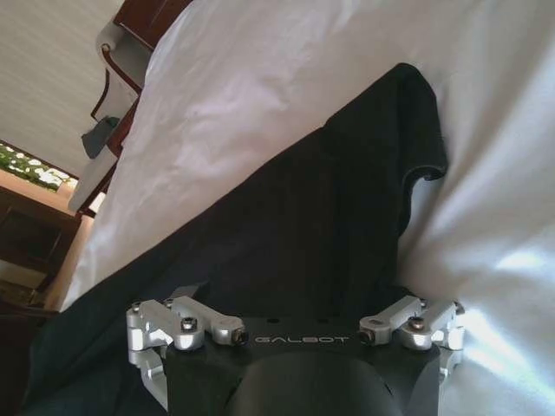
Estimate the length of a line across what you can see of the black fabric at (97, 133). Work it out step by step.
True size: about 43.9 cm
Edge pixels: (86, 151), (109, 117)
Apparent size = sqrt((109 - 86)^2 + (151 - 117)^2) = 41 px
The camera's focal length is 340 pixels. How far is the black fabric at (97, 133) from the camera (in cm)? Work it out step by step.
Depth = focal length * true size / apparent size = 340 * 43.9 / 41 = 364.0 cm
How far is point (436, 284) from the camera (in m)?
0.15
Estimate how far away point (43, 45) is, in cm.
309.6
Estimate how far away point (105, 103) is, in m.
3.41
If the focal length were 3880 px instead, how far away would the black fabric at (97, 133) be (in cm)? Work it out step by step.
Depth = focal length * true size / apparent size = 3880 * 43.9 / 41 = 4154.4 cm
